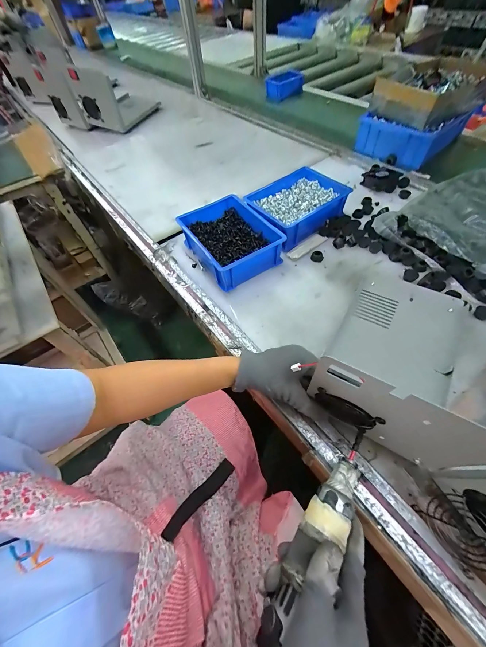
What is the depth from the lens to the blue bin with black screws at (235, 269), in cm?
51.8
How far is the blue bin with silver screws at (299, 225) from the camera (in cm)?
56.6
